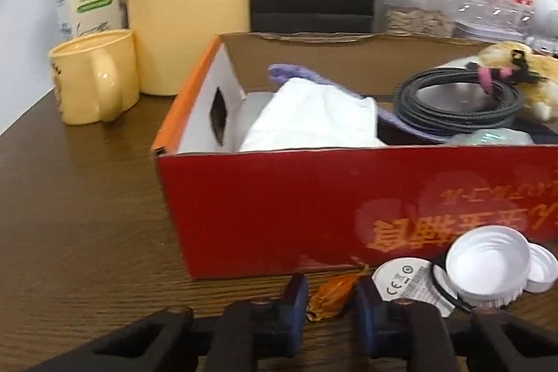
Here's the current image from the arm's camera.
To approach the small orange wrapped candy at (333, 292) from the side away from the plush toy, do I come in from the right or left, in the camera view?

left

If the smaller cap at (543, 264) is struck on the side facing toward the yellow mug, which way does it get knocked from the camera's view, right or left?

right

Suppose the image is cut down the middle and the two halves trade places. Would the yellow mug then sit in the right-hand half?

yes

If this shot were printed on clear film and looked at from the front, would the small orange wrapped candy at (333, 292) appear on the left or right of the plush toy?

left

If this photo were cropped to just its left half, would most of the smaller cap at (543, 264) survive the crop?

no

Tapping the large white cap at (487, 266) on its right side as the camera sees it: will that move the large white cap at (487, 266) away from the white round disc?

no

